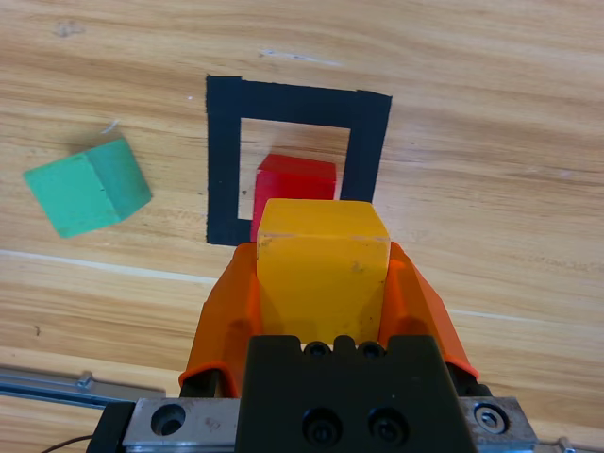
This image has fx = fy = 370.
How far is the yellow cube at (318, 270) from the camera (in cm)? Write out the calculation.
Real size: about 4.3 cm
Edge pixels: (257, 269), (385, 273)
Apparent size = sqrt((385 - 257)^2 + (273 - 269)^2) = 128 px
Depth = focal length * real size / apparent size = 370 * 4.3 / 128 = 12.4 cm
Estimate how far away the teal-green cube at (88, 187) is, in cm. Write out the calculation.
Real size: about 4.0 cm
Edge pixels: (76, 153), (102, 227)
Apparent size = sqrt((102 - 76)^2 + (227 - 153)^2) = 78 px
Depth = focal length * real size / apparent size = 370 * 4.0 / 78 = 19.0 cm
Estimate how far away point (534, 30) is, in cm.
18.1
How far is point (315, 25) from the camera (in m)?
0.19
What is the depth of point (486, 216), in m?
0.22
